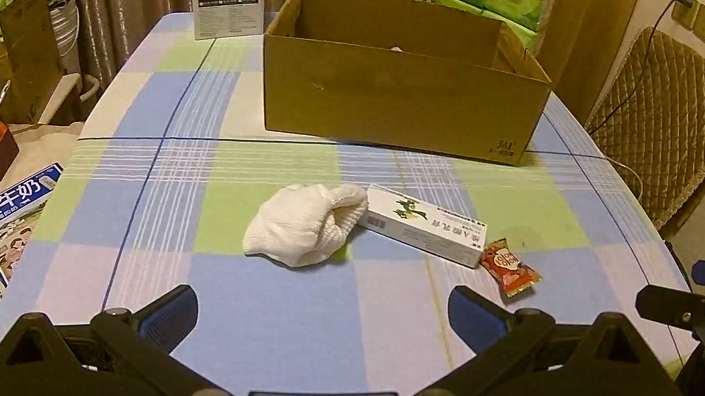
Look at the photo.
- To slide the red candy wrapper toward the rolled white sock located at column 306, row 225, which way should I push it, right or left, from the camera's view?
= left
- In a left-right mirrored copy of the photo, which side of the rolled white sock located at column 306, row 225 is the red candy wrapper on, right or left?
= left
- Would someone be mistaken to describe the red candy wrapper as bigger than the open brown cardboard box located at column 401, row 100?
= yes
